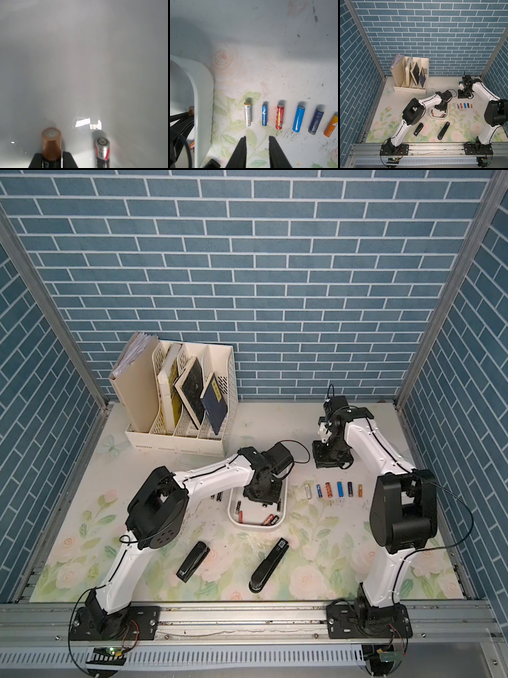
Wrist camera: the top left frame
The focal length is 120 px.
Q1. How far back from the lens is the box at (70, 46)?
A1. 7.7 cm

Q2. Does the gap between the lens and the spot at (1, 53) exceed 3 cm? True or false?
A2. True

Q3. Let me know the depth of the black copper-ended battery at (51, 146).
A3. 7.8 cm

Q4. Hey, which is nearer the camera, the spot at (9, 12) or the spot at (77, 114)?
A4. The spot at (9, 12)

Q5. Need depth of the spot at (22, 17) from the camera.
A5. 6.4 cm

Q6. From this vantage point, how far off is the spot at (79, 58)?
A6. 8.1 cm

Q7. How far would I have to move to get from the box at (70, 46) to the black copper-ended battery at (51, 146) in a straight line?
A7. 6.3 cm

